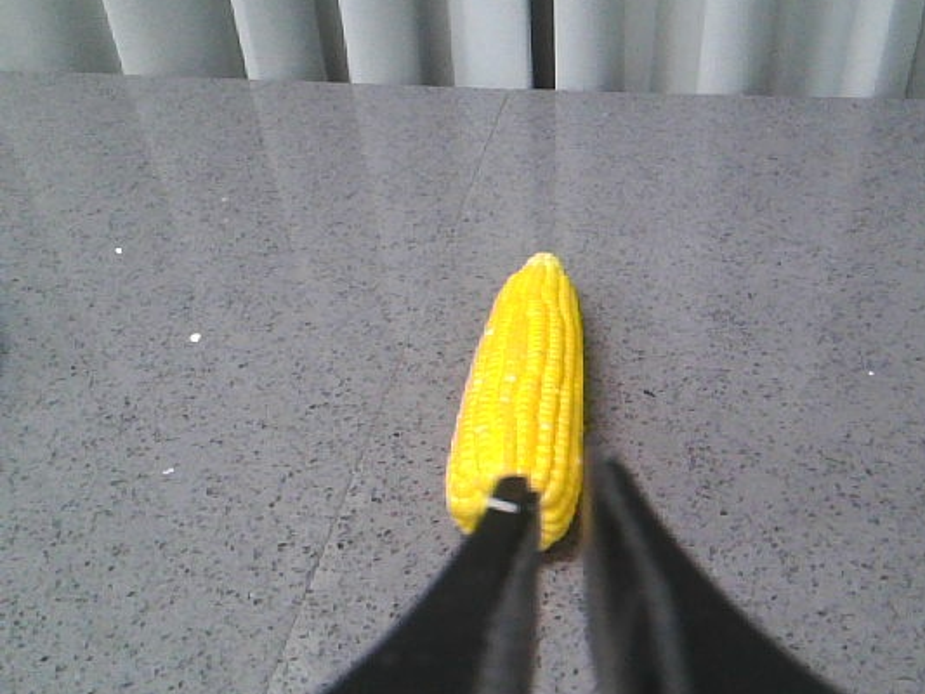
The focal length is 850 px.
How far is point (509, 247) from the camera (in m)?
0.504
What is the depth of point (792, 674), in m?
0.069
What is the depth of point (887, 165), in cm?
57.3
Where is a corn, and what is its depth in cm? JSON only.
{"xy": [518, 425], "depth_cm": 31.9}
